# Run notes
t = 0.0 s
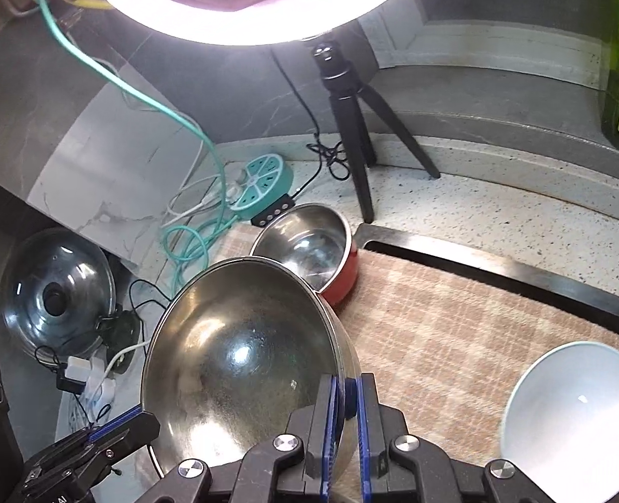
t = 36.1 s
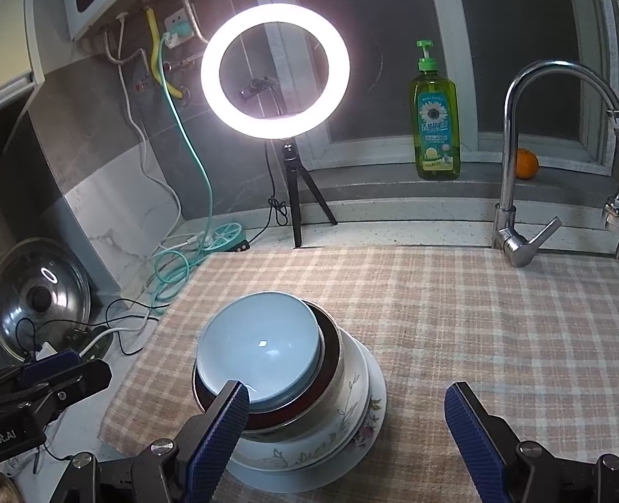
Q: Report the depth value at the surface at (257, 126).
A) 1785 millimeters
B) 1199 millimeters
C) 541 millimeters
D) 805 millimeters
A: C) 541 millimeters
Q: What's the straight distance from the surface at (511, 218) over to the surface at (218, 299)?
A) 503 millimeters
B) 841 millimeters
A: A) 503 millimeters
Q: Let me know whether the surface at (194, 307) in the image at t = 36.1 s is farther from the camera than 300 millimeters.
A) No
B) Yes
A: B) Yes
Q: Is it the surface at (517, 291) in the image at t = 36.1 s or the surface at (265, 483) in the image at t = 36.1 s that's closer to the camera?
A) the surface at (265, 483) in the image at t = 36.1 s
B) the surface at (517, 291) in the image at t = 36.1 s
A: A) the surface at (265, 483) in the image at t = 36.1 s
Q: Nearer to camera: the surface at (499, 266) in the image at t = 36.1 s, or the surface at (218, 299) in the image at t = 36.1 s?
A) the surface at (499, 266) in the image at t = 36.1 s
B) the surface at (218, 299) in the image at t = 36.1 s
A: A) the surface at (499, 266) in the image at t = 36.1 s
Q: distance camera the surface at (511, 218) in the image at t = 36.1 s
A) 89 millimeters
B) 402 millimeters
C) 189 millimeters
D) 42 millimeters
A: B) 402 millimeters
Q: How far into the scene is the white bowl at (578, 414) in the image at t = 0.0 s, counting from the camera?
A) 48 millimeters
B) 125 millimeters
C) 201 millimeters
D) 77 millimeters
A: B) 125 millimeters
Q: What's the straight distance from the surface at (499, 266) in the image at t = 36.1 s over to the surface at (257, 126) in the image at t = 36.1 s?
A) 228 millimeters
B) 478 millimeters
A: B) 478 millimeters
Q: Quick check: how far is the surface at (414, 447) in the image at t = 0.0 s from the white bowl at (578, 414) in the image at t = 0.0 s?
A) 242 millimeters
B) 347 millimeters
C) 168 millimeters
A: C) 168 millimeters
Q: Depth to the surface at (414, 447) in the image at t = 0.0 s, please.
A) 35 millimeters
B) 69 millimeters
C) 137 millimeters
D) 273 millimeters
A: B) 69 millimeters
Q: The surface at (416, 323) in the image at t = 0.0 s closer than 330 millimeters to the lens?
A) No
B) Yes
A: B) Yes
